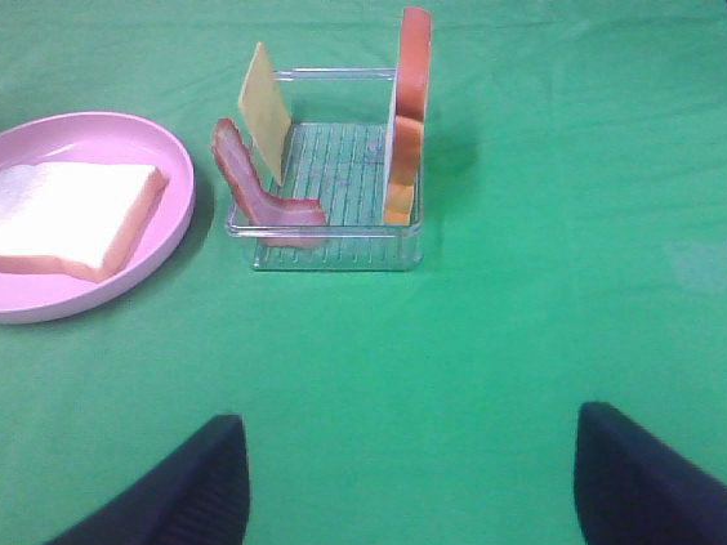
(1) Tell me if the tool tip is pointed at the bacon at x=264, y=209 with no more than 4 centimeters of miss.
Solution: No
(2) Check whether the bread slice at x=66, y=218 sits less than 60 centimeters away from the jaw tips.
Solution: Yes
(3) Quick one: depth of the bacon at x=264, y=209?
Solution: 46.9 centimeters
